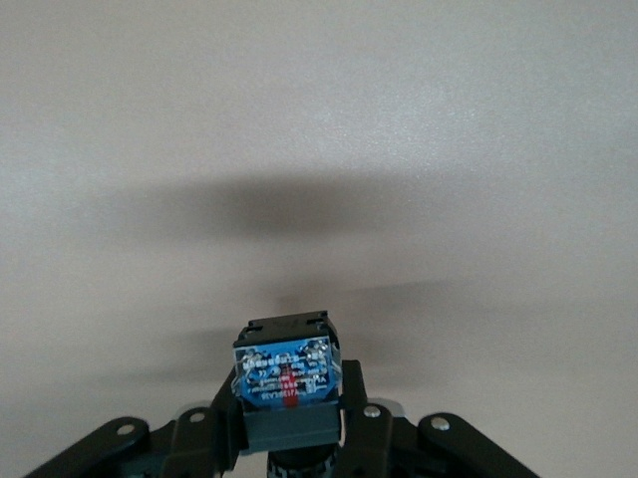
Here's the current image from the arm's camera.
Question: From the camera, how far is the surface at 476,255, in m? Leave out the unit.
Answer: 0.184

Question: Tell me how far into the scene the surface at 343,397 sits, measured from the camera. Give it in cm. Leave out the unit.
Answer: 12.9

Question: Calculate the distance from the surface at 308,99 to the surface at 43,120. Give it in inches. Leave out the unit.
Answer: 5.1

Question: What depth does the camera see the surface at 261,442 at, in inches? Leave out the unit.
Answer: 5.1

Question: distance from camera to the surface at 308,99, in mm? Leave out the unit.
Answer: 177

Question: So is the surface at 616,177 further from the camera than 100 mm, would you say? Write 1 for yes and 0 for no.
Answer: 1

